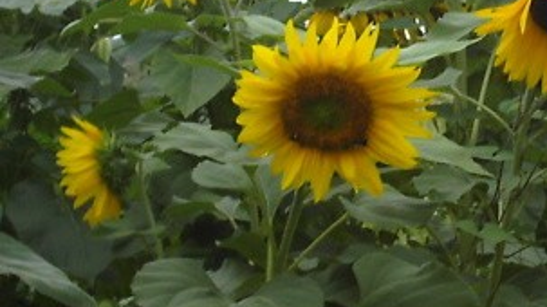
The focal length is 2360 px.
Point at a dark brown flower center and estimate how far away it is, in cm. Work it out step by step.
Location: (327, 112)
Edge pixels: (282, 109), (370, 116)
Apparent span = sqrt((370 - 282)**2 + (116 - 109)**2) = 88 px
Real span ~ 8.8 cm
Depth = focal length * real span / apparent span = 2360 * 8.8 / 88 = 236.0 cm
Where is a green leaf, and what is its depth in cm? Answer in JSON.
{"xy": [410, 306], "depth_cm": 248.1}
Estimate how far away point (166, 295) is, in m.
2.379
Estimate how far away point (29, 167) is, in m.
3.054
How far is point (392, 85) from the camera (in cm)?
232.9
